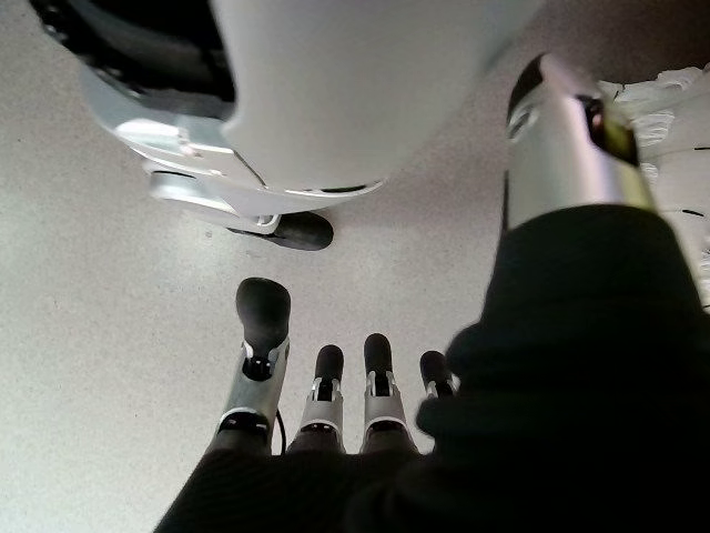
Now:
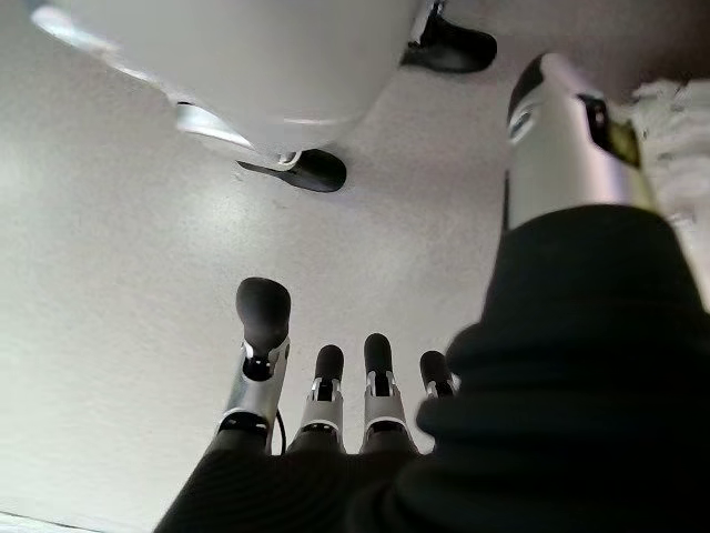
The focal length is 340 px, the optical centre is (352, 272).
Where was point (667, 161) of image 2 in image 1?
hidden
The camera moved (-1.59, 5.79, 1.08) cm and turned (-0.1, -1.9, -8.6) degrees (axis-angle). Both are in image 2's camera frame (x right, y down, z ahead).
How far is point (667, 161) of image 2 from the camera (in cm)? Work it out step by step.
Same point in image 1: hidden, so can't triangulate
Depth by eye: about 43.0 cm
